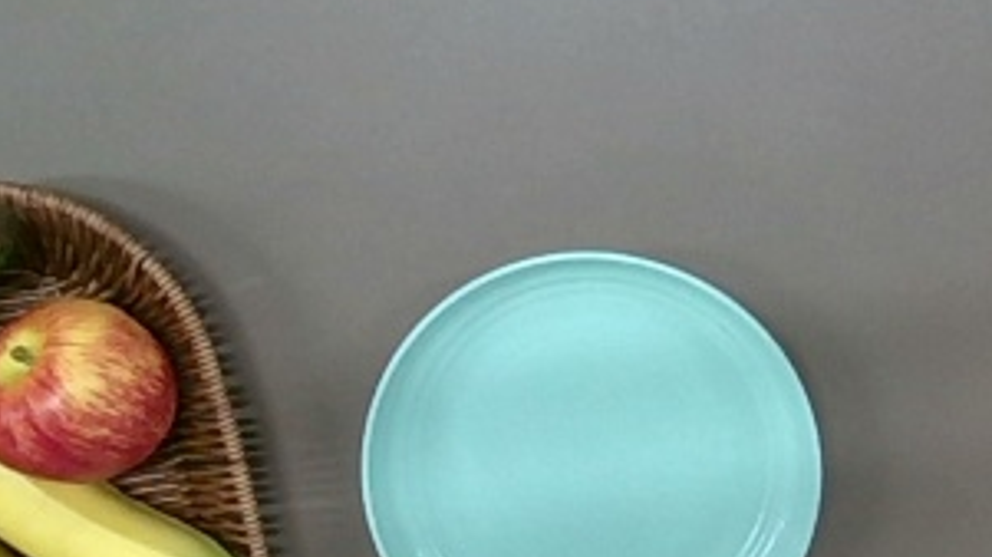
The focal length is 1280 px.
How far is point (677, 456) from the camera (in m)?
0.572
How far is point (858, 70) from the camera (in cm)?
54.7
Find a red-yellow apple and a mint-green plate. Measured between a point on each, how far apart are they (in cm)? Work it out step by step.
Red-yellow apple: at (74, 393), depth: about 49.9 cm
Mint-green plate: at (594, 472), depth: about 57.4 cm
Offset across the image: about 20.3 cm
Depth offset = 57.4 - 49.9 = 7.5 cm
Straight-line distance = sqrt(offset across the image^2 + depth offset^2) = sqrt(20.3^2 + 7.5^2) = 21.6 cm
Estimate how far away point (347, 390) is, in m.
0.573
